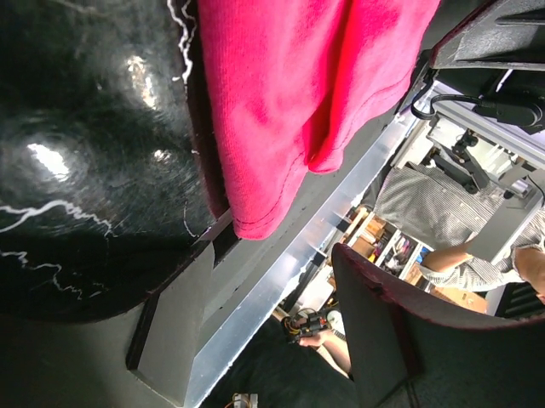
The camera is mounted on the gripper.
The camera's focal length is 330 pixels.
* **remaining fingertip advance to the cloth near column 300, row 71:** 0.9 in
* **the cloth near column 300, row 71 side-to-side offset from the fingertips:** 0.4 in to the right
